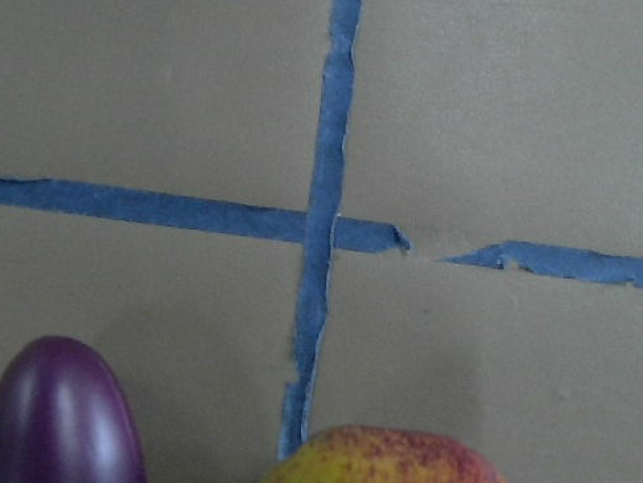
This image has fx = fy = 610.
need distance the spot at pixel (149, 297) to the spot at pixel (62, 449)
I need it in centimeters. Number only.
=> 5.1
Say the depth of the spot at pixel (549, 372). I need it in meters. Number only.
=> 0.192
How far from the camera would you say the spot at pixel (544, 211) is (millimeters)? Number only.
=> 199
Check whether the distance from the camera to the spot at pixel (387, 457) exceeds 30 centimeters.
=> No
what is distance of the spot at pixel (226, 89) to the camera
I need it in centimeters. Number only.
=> 19.6
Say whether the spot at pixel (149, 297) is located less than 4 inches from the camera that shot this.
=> No
